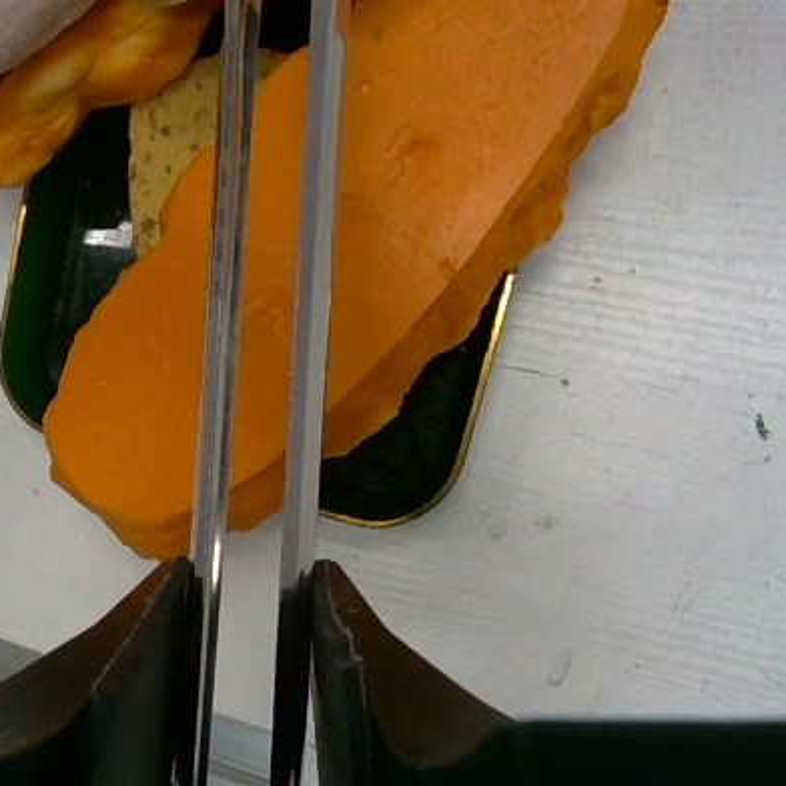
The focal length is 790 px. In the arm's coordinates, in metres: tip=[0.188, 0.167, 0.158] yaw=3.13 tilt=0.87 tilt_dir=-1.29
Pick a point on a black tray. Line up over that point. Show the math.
Black tray: at (71, 255)
Going straight down, the gripper lands at: (381, 520)
Offset right in the picture: about -0.130 m
Offset up in the picture: about 0.100 m
Picture right, in the arm's axes = (cos(yaw), sin(yaw)) = (cos(3.13), sin(3.13)) = (-1.000, 0.012)
Picture up, in the arm's axes = (-sin(yaw), cos(yaw)) = (-0.012, -1.000)
Move = offset right * picture right + offset up * picture up = -0.130 * (-1.000, 0.012) + 0.100 * (-0.012, -1.000) = (0.129, -0.102) m
Goal = tip + move = (0.188, 0.167) + (0.129, -0.102) = (0.317, 0.065) m
Length of the move = sqrt(0.129^2 + (-0.102)^2) = 0.164 m
Lined up already (within 0.02 m)? 0.164 >= 0.02, so no
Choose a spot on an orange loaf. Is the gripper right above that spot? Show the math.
Orange loaf: at (476, 99)
Going straight down, the gripper lands at: (381, 520)
Offset right in the picture: about 0.033 m
Offset up in the picture: about 0.117 m
Picture right, in the arm's axes = (cos(yaw), sin(yaw)) = (cos(3.13), sin(3.13)) = (-1.000, 0.012)
Picture up, in the arm's axes = (-sin(yaw), cos(yaw)) = (-0.012, -1.000)
Move = offset right * picture right + offset up * picture up = 0.033 * (-1.000, 0.012) + 0.117 * (-0.012, -1.000) = (-0.034, -0.117) m
Goal = tip + move = (0.188, 0.167) + (-0.034, -0.117) = (0.154, 0.050) m
Length of the move = sqrt((-0.034)^2 + (-0.117)^2) = 0.122 m
Lined up (within 0.02 m)? 0.122 >= 0.02, so no
